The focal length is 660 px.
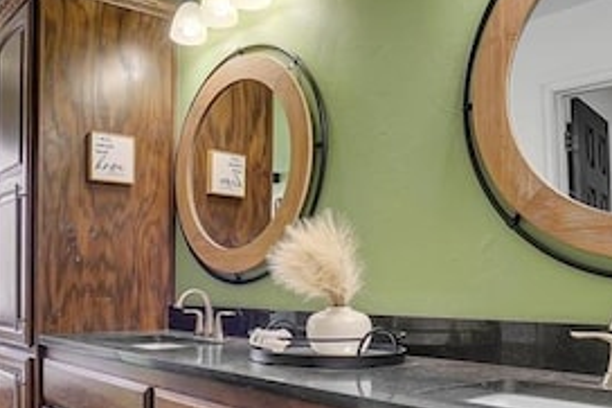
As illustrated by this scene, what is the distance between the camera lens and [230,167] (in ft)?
8.33

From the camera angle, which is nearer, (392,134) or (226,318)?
(392,134)

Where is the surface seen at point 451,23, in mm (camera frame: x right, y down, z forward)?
(359, -454, 1868)

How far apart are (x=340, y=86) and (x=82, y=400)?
1277 mm

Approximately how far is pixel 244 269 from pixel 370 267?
60 cm

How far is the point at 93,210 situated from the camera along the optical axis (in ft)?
8.40

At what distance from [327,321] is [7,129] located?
5.89 feet

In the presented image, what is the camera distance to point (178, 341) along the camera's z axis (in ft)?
7.74

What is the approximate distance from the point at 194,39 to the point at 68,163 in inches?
26.7

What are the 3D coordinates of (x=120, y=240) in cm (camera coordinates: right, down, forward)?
(-77, 15, 264)

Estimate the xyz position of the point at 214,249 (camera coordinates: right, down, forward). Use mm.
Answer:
(-360, 178, 2522)

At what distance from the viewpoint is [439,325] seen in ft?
5.78

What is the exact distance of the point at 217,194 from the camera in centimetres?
258

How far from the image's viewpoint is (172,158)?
282 centimetres

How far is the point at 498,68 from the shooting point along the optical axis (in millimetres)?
1727

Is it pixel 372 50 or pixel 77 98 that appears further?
pixel 77 98

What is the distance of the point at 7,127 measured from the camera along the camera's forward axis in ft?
8.88

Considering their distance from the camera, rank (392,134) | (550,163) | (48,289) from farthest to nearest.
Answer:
(48,289) → (392,134) → (550,163)

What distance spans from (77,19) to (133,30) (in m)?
0.26

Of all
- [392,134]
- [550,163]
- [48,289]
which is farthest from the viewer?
[48,289]

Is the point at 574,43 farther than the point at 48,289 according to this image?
No

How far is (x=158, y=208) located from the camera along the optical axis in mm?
2762

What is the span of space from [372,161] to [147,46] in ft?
4.20
